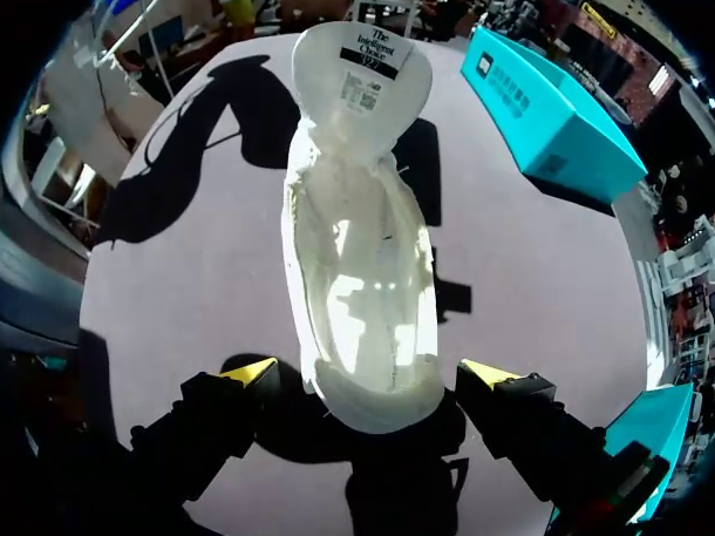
the shoe tongue near (363,68) / the surface at (445,380) distance - 239 millimetres.
the shoe tongue near (363,68) z distance from camera - 105 millimetres.
true distance the surface at (164,354) to the surface at (467,108) - 554 millimetres.
closer to viewer the surface at (281,257) vs the surface at (467,108) - The surface at (281,257).
